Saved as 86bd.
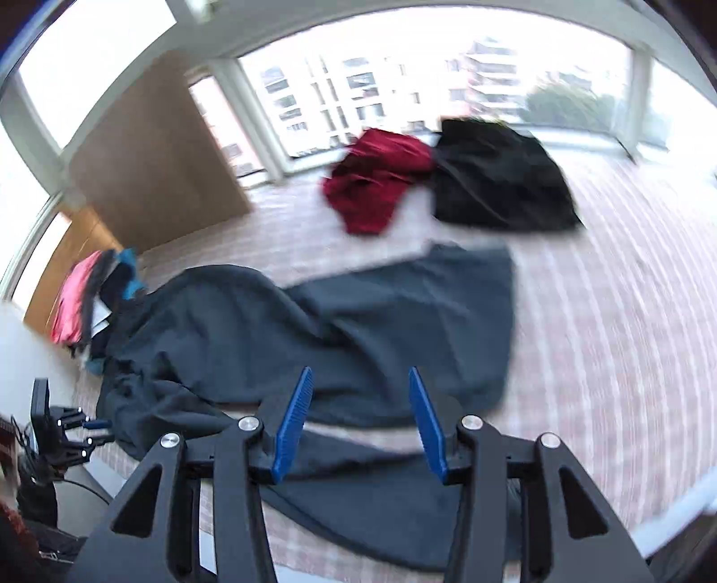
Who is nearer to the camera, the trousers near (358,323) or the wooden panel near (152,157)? trousers
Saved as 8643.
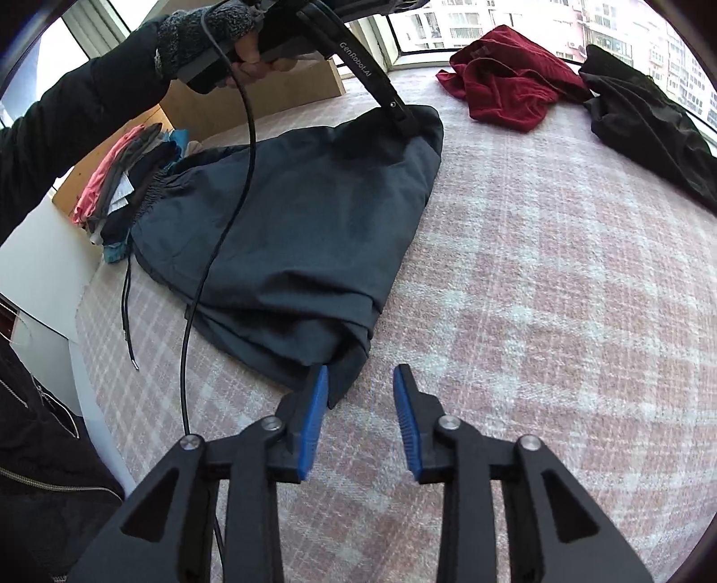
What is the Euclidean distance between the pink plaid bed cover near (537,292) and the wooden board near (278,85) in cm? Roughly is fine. 55
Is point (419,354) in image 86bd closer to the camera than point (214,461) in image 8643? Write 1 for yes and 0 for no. 0
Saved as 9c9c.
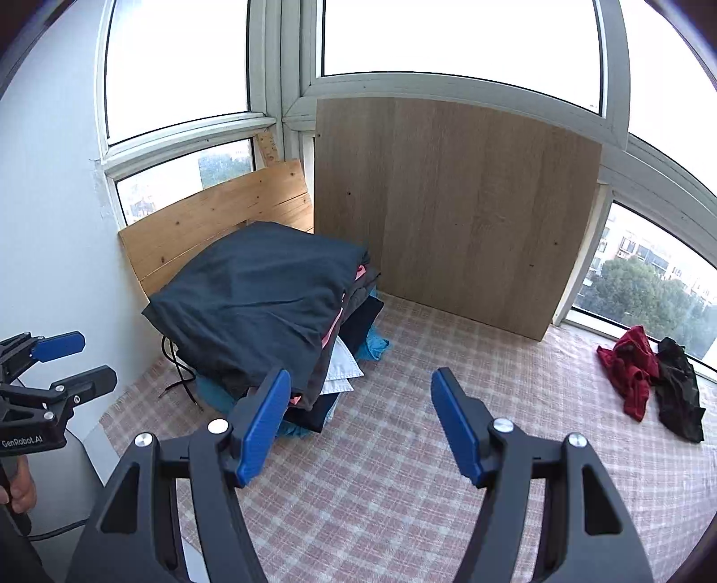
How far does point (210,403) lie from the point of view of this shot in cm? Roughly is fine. 37
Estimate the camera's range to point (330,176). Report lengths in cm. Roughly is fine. 53
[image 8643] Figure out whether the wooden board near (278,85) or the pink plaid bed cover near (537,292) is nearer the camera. pink plaid bed cover
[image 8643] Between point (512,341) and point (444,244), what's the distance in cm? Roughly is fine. 8
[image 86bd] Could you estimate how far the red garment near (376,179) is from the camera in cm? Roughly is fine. 41
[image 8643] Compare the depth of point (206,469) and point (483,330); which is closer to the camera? point (206,469)
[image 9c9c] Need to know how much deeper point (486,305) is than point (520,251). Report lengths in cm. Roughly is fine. 8
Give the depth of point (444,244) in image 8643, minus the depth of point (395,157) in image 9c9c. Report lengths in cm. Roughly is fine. -27
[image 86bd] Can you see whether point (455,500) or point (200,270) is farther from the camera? point (200,270)
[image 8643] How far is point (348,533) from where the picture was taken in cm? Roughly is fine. 11
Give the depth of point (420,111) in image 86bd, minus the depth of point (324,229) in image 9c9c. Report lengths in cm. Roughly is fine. -15
